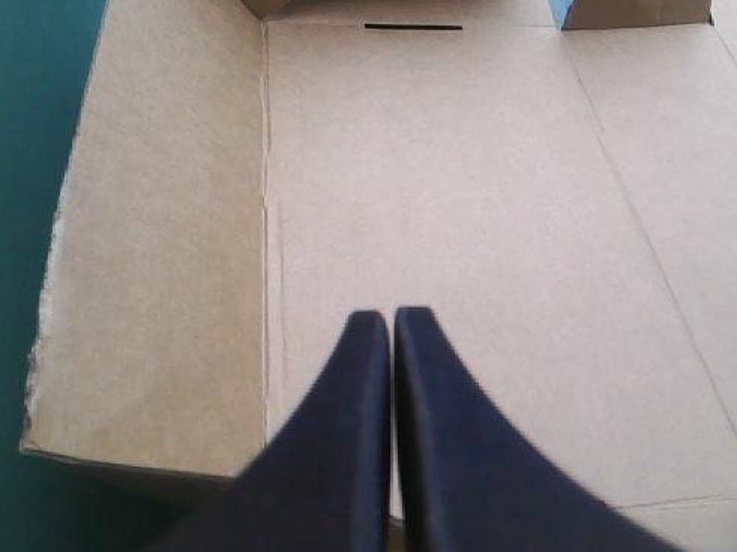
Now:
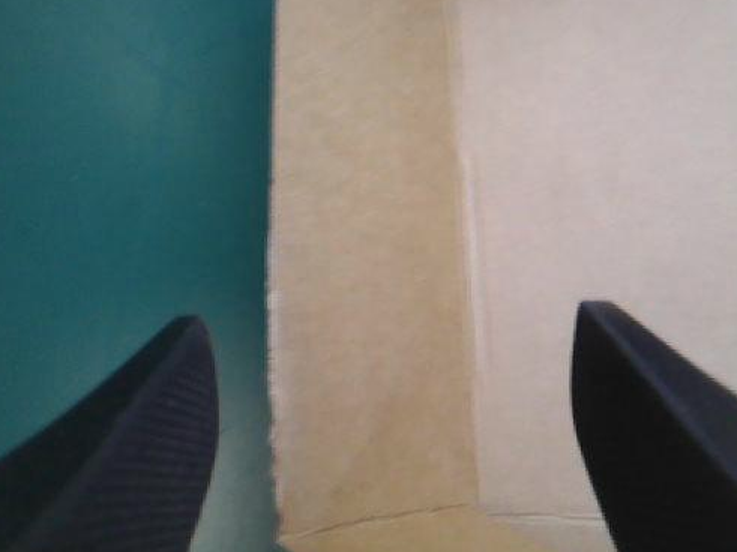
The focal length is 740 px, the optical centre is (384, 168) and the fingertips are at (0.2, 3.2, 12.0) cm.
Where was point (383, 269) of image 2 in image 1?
[180, 253]
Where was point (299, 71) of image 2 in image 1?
[117, 66]
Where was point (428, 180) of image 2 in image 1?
[234, 206]
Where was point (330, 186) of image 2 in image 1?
[135, 165]
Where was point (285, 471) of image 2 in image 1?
[45, 383]
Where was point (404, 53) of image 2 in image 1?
[220, 102]
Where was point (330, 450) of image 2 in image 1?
[101, 387]
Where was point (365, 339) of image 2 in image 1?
[154, 304]
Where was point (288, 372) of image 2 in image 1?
[64, 297]
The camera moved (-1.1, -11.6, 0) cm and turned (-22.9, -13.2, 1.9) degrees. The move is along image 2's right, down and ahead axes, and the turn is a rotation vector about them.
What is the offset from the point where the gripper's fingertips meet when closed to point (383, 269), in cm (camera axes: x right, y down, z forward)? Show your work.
In image 1: (180, 253)
Lens distortion: small
Corrected for the turn = (180, 253) rotated by (22.9, 13.2, -1.9) degrees = (352, -44)
Shift in y = -44 − 269 = -313 px
Pixels from centre = -44 − 168 = -212 px
Depth = (focal length × move down − pixels from centre × move ahead) / shift = (740 × (-11.6) − (-212) × 0) / (-313) = (-8584 − 0) / (-313) = -8584 / (-313) = 27.4 cm
Right of the camera = (x − centre x) × depth / focal length = (383 − 384) × 27.4 / 740 = 0.0 cm
Down from the camera = (y − centre y) × depth / focal length = (269 − 168) × 27.4 / 740 = 3.7 cm
From the fingertips = (right, down, depth) − fingertips = (0.0, 3.7, 27.4) − (0.2, 3.2, 12.0) = (-0.2, 0.5, 15.4) cm
Between the fingers? no
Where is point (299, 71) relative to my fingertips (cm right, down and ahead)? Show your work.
In image 1: (117, 66)
Lens distortion: small
Corrected for the turn = (117, 66) rotated by (22.9, 13.2, -1.9) degrees = (267, -249)
Shift in y = -249 − 71 = -320 px
Pixels from centre = -249 − 168 = -417 px
Depth = (focal length × move down − pixels from centre × move ahead) / shift = (740 × (-11.6) − (-417) × 0) / (-320) = (-8584 − 0) / (-320) = -8584 / (-320) = 26.8 cm
Right of the camera = (x − centre x) × depth / focal length = (299 − 384) × 26.8 / 740 = -3.1 cm
Down from the camera = (y − centre y) × depth / focal length = (71 − 168) × 26.8 / 740 = -3.5 cm
From the fingertips = (right, down, depth) − fingertips = (-3.1, -3.5, 26.8) − (0.2, 3.2, 12.0) = (-3.3, -6.7, 14.8) cm
Between the fingers? no
